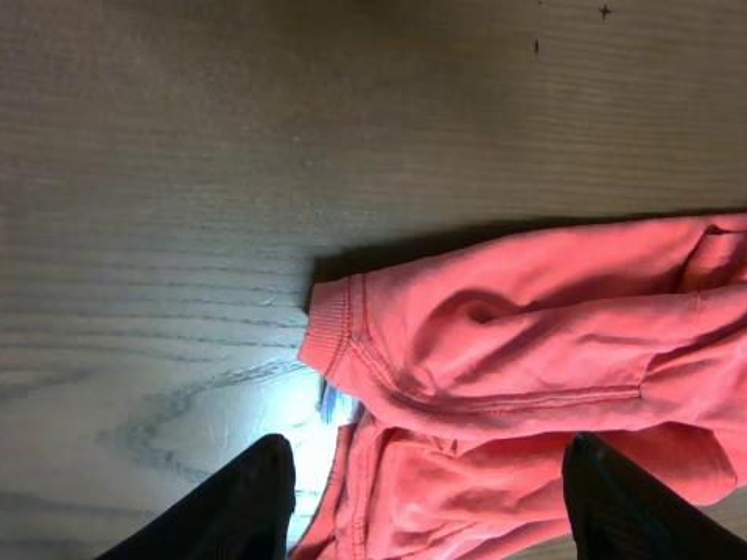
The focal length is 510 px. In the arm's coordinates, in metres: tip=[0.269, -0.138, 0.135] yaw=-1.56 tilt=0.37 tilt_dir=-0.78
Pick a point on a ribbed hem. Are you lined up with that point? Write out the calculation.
Ribbed hem: pixel (336, 318)
Spot straight below the gripper: (350, 304)
Offset right in the picture ≈ -0.006 m
Offset up in the picture ≈ -0.005 m
Picture right, in the arm's axes = (cos(yaw), sin(yaw)) = (cos(-1.56), sin(-1.56)) = (0.011, -1.000)
Picture up, in the arm's axes = (-sin(yaw), cos(yaw)) = (1.000, 0.011)
Move = offset right × picture right + offset up × picture up = -0.006 × (0.011, -1.000) + (-0.005) × (1.000, 0.011) = (-0.005, 0.006) m
Goal = tip + move = (0.269, -0.138) + (-0.005, 0.006) = (0.264, -0.132) m
Length of the move = √((-0.005)² + 0.006²) = 0.008 m
Lined up (within 0.02 m)? 0.008 < 0.02, so yes
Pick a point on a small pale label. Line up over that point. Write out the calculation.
Small pale label: pixel (330, 406)
Spot straight below the gripper: (350, 304)
Offset right in the picture ≈ -0.009 m
Offset up in the picture ≈ -0.055 m
Picture right, in the arm's axes = (cos(yaw), sin(yaw)) = (cos(-1.56), sin(-1.56)) = (0.011, -1.000)
Picture up, in the arm's axes = (-sin(yaw), cos(yaw)) = (1.000, 0.011)
Move = offset right × picture right + offset up × picture up = -0.009 × (0.011, -1.000) + (-0.055) × (1.000, 0.011) = (-0.055, 0.008) m
Goal = tip + move = (0.269, -0.138) + (-0.055, 0.008) = (0.214, -0.130) m
Length of the move = √((-0.055)² + 0.008²) = 0.056 m
Lined up before moving (within 0.02 m)? 0.056 ≥ 0.02, so no
